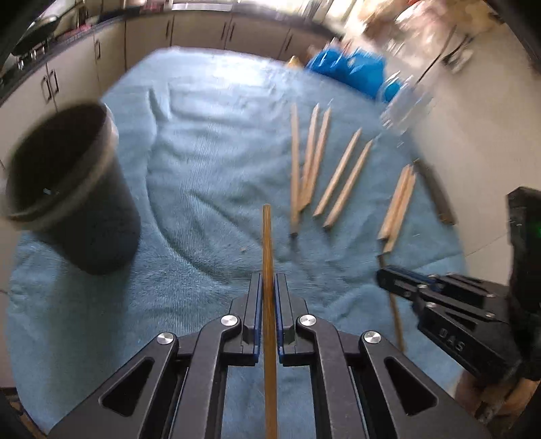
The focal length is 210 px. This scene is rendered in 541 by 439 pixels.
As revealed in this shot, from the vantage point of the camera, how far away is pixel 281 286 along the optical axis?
0.352 feet

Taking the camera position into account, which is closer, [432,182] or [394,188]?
[394,188]

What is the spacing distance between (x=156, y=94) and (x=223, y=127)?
13.4 cm

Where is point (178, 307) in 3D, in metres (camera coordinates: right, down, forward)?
(-0.064, 0.059, 0.130)

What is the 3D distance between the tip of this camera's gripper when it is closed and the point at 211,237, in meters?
0.06

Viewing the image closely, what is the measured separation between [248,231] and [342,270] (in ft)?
0.31

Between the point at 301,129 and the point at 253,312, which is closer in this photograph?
the point at 253,312

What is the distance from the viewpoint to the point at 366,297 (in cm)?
18.0

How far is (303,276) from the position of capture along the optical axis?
171 millimetres

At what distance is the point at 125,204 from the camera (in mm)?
108

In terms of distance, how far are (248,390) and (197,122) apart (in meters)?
0.28

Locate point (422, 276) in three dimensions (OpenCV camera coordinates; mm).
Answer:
(130, 42, 135)

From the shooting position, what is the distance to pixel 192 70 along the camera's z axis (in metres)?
0.28

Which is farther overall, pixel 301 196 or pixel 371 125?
pixel 371 125

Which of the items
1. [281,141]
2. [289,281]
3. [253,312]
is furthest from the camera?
[281,141]

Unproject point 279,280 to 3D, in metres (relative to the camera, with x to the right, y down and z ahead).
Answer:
(0.006, 0.030, 0.113)

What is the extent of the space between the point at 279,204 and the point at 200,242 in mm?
83

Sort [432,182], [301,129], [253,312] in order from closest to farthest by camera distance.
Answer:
[253,312], [301,129], [432,182]

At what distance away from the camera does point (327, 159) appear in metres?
0.26

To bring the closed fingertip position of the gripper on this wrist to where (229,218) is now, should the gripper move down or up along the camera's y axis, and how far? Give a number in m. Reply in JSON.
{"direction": "up", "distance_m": 0.041}

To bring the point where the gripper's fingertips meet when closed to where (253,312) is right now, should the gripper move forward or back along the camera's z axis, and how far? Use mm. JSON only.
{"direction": "back", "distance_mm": 44}

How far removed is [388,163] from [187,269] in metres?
0.35

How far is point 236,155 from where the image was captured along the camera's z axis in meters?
0.21

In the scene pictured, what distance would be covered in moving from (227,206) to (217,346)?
0.434ft

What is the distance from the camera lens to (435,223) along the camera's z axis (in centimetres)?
29.0

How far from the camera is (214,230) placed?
0.17 m

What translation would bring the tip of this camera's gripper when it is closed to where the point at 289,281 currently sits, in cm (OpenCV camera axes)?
(1.8, 1.1, 3.5)
